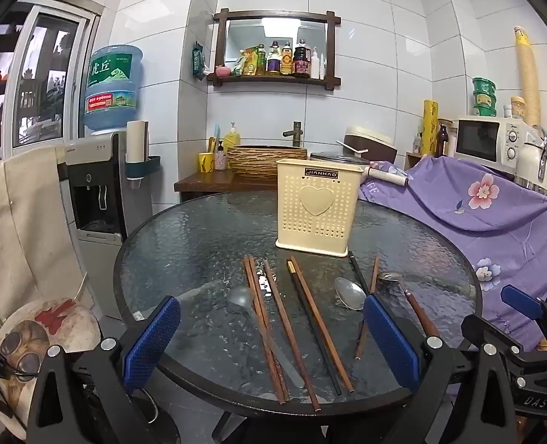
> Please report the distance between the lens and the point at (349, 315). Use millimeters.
Around 254 mm.
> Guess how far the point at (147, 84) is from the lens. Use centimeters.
Somewhere near 81.4 cm.
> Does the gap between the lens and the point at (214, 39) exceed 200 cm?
Nope
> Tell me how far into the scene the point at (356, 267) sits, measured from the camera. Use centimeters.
The camera is 35.0 cm from the point at (356, 267).
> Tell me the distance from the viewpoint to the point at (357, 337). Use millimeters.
Close to 218 mm.
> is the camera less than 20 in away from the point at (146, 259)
Yep
